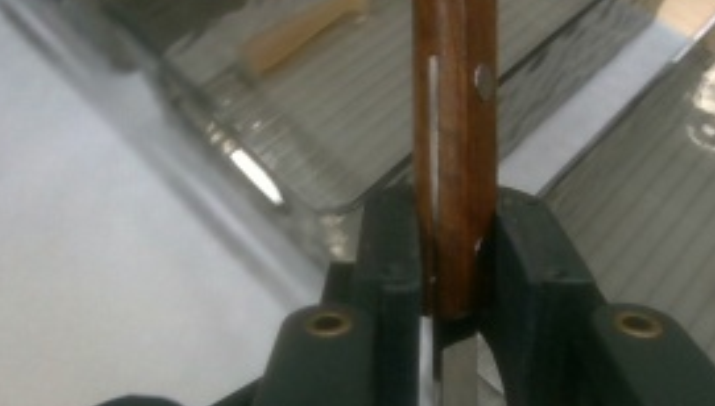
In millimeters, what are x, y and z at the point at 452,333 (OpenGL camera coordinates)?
(14, -19, -83)

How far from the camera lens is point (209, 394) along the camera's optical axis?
0.782ft

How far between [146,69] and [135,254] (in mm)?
84

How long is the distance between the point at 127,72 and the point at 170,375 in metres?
0.175

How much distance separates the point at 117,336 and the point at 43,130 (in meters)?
0.127

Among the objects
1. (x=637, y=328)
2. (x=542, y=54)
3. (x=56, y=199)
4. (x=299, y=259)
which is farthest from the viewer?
(x=56, y=199)

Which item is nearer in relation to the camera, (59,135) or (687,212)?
(687,212)

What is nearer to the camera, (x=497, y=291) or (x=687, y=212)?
(x=497, y=291)

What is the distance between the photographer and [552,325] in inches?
2.74

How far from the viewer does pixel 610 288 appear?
0.820ft

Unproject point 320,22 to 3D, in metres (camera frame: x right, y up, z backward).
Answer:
(-0.020, 0.103, -0.326)

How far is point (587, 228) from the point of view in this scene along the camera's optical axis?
0.264 meters

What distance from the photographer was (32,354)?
250 millimetres

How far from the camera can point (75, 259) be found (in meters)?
0.272

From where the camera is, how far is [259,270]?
0.264m

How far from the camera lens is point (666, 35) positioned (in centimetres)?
32.6

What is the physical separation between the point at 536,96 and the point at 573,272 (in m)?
0.207

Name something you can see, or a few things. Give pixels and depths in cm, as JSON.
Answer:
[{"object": "knife", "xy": [455, 75], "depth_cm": 7.3}]
